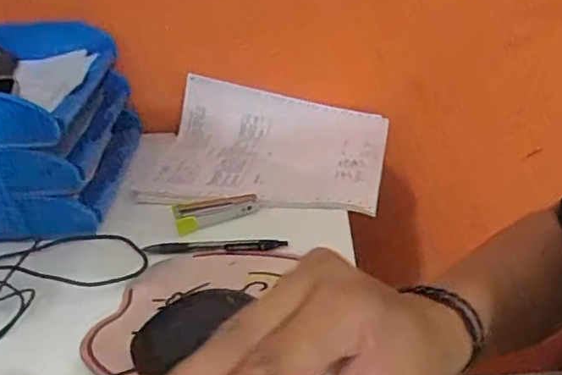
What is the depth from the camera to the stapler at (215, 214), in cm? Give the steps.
Edge pixels: (174, 220), (258, 200)
True size across the view ≈ 9.5 cm
Size in pixels = √((258 - 174)² + (220 - 200)²) = 86 px
Focal length ≈ 530 px
Distance = focal length · true size / size in pixels = 530 · 9.5 / 86 = 58.5 cm
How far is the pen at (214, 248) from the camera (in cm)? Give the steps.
Edge pixels: (141, 249), (288, 243)
True size across the view ≈ 14.9 cm
Size in pixels = √((288 - 141)² + (249 - 243)²) = 147 px
Distance = focal length · true size / size in pixels = 530 · 14.9 / 147 = 53.7 cm
